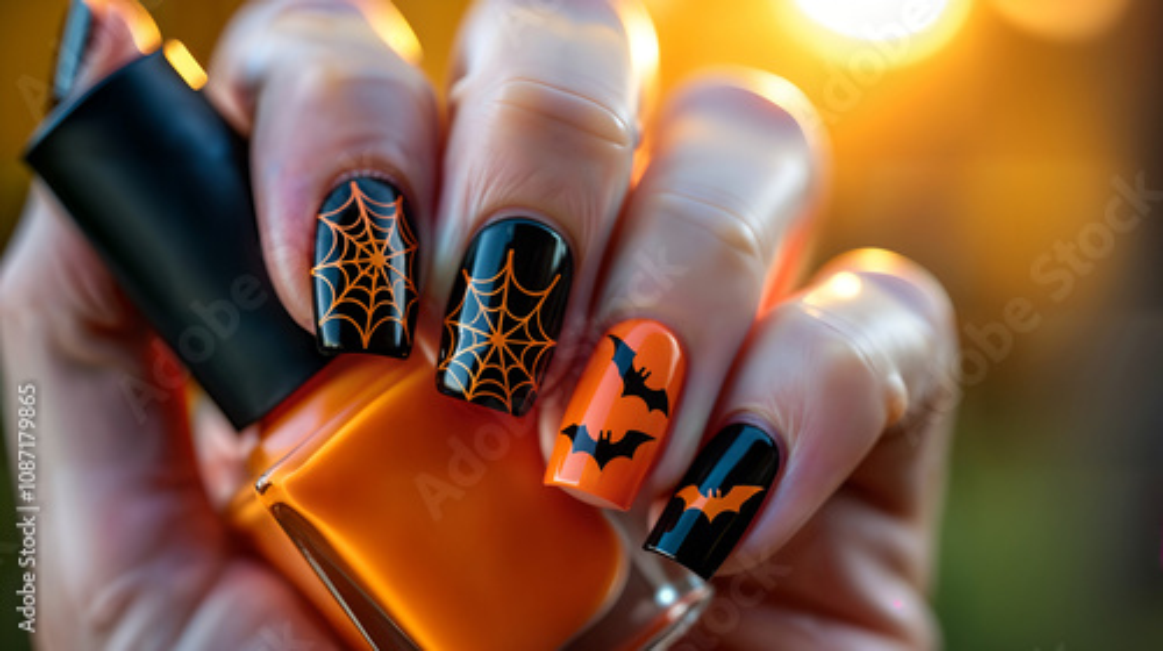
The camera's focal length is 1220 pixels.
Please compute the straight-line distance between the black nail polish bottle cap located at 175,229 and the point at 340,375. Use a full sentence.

The Euclidean distance from the black nail polish bottle cap located at 175,229 to the point at 340,375 measures 19mm.

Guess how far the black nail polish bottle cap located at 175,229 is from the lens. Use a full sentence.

From where the picture was taken, the black nail polish bottle cap located at 175,229 is about 104mm away.

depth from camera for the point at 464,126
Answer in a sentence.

The distance from the camera to the point at 464,126 comes out to 111mm.

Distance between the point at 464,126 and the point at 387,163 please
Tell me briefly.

Straight-line distance, the point at 464,126 to the point at 387,163: 8mm.

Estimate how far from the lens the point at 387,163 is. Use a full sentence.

Looking through the camera, the point at 387,163 is about 107mm away.

